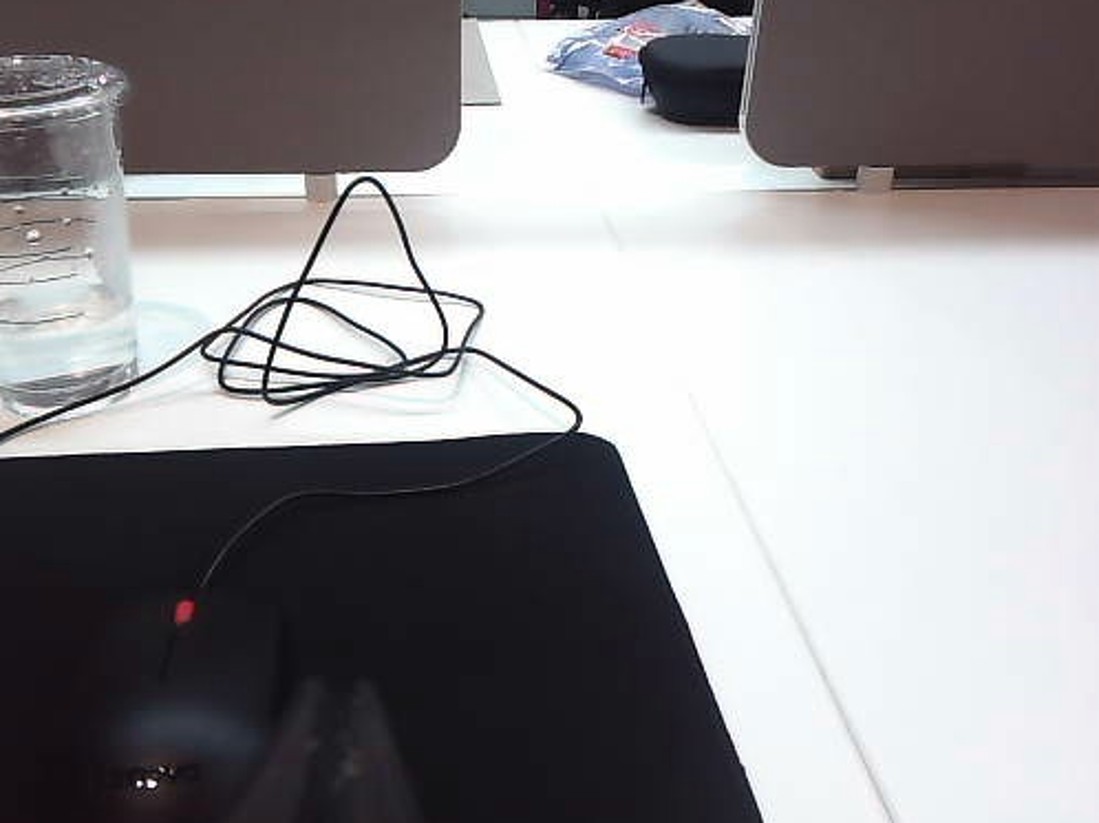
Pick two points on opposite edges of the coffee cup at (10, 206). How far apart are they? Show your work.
Actual size ~ 15.8 cm
Edges: (3, 58), (20, 413)
Size in the image = sqrt((20 - 3)**2 + (413 - 58)**2) = 355 px
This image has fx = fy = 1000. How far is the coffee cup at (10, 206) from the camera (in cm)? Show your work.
Distance = focal length * actual size / size in the image = 1000 * 15.8 / 355 = 44.5 cm
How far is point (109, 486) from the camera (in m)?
0.405
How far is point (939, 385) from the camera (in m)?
0.483
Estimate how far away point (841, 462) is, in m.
0.424
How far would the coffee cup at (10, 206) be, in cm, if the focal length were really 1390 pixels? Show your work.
Distance = focal length * actual size / size in the image = 1390 * 15.8 / 355 = 61.9 cm
